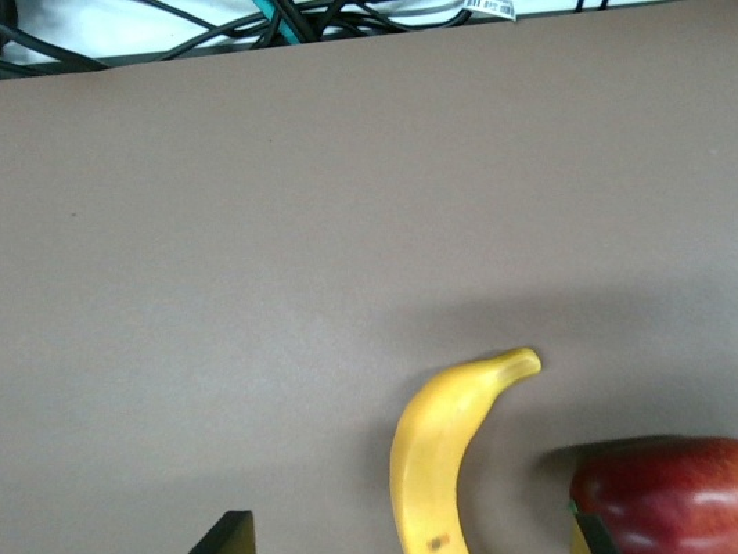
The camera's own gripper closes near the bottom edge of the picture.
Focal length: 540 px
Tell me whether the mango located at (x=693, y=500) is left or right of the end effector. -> Right.
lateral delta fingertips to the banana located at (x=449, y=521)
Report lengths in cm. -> 1.2 centimetres to the right.
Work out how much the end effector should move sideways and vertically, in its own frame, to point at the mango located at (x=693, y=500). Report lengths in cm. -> 12.7 centimetres to the right and 2.3 centimetres down.
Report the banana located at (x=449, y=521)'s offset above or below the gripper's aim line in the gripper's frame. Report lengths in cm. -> 4.0 centimetres down.
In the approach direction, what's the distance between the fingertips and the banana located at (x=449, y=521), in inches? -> Approximately 4.1 inches.
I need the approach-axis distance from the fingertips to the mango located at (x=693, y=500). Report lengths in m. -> Approximately 0.087 metres.
